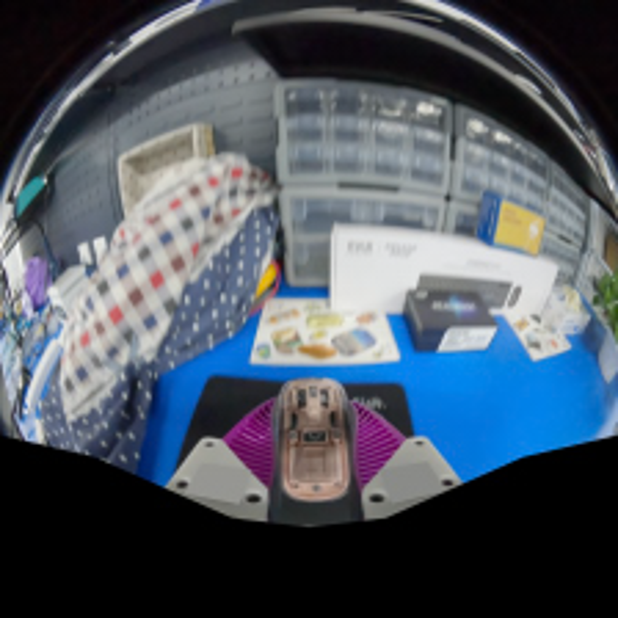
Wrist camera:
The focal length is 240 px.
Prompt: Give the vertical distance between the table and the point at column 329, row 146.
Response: 268 mm

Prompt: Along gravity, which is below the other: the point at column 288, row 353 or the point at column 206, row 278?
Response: The point at column 288, row 353

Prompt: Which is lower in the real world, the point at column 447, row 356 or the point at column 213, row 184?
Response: The point at column 447, row 356

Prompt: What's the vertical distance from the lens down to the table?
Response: 259 mm

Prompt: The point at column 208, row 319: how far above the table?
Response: 56 mm

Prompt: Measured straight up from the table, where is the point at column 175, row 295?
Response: 103 mm

